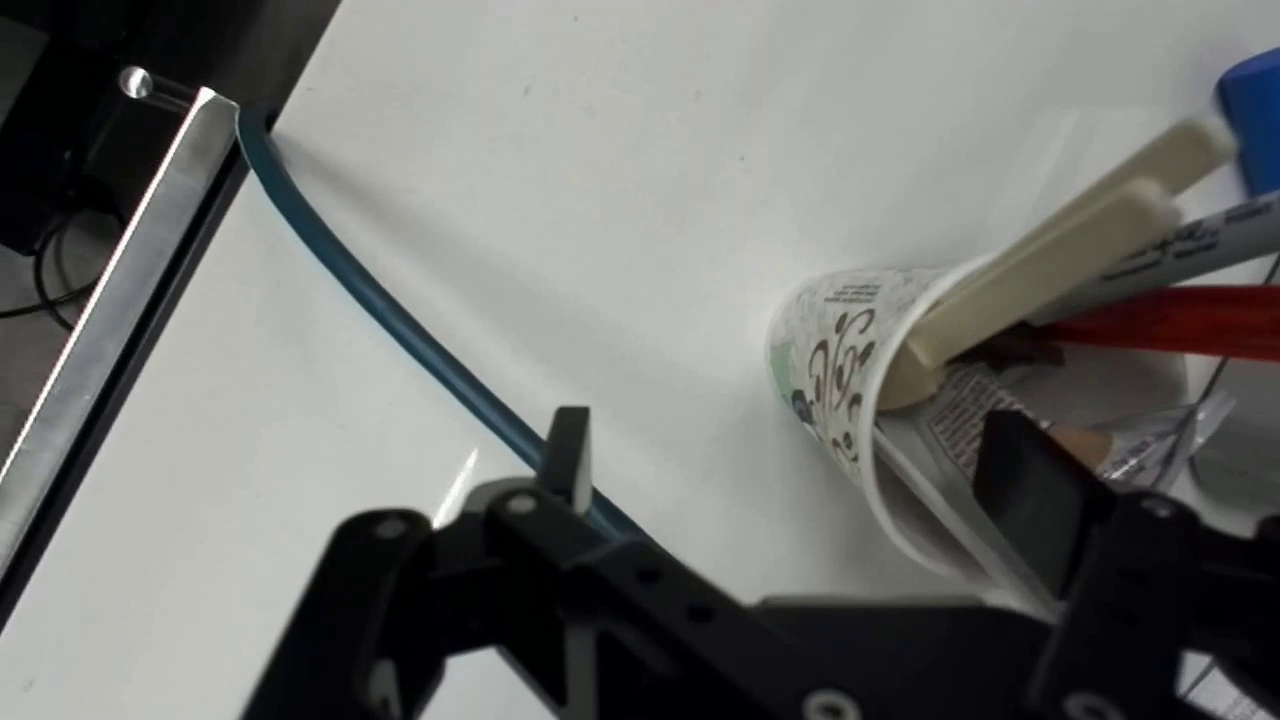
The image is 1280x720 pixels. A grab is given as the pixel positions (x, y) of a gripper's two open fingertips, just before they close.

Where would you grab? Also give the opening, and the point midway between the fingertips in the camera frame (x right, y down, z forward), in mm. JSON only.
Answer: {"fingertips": [[344, 319], [413, 252]], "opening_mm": 31, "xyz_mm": [-85, -24, 234]}

